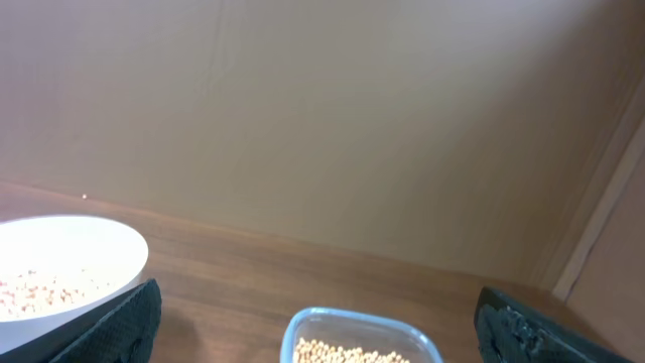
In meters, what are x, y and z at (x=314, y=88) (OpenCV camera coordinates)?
(-0.007, -0.164, 0.579)

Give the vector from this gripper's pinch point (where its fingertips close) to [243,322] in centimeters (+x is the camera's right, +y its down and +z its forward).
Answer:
(-9.8, 14.8, 32.6)

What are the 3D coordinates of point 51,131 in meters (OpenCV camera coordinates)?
(-0.499, -0.092, 0.604)

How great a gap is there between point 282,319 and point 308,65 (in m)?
0.410

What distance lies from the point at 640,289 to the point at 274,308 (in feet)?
1.979

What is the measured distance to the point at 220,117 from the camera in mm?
594

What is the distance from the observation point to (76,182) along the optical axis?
0.633 metres

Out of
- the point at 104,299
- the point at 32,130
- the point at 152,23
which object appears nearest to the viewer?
the point at 104,299

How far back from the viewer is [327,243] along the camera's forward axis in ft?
2.201

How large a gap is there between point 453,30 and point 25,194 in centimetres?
82.5

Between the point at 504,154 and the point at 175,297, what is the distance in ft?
1.995

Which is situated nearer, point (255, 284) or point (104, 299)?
point (104, 299)

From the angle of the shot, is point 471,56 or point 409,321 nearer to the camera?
point 409,321

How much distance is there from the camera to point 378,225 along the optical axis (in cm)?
65.8

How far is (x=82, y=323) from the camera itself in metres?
0.067

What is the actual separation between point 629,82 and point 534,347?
0.747 meters

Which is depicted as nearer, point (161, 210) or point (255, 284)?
point (255, 284)

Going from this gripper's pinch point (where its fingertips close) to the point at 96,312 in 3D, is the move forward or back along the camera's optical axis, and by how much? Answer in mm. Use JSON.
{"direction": "back", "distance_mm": 23}

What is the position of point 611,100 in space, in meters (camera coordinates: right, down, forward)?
(0.530, -0.146, 0.587)

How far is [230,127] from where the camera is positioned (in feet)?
1.969

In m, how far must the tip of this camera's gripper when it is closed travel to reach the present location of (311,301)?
0.423

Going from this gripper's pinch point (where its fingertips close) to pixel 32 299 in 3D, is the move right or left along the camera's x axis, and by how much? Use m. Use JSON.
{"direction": "left", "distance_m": 0.269}

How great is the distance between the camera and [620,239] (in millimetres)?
590

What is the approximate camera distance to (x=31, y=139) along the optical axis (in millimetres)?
609

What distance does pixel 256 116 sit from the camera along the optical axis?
59.4 cm

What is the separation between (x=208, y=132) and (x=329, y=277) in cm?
34.1

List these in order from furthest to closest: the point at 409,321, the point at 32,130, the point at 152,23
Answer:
1. the point at 32,130
2. the point at 152,23
3. the point at 409,321
